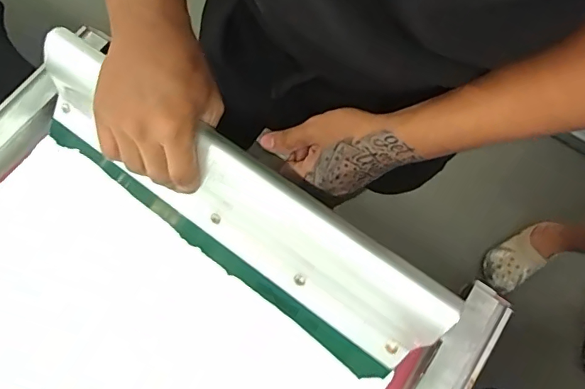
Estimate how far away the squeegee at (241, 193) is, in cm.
38.9
